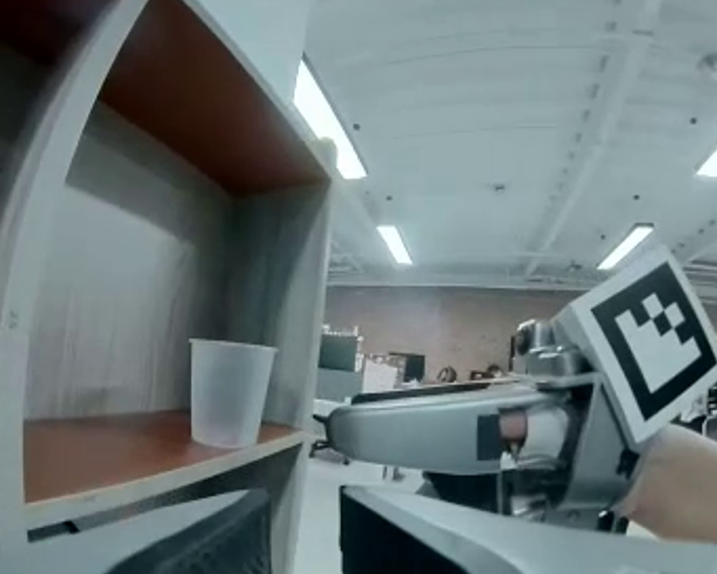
shallower of the surface at (448,261) and the surface at (486,106):
The surface at (486,106)
nearer item, the surface at (398,299) vs the surface at (3,379):
The surface at (3,379)
direct distance the surface at (486,106)–the surface at (276,160):
2.48 m
more distant of the surface at (453,211) / the surface at (335,255):
The surface at (335,255)
the surface at (276,160) z distance from camera:
0.32 m
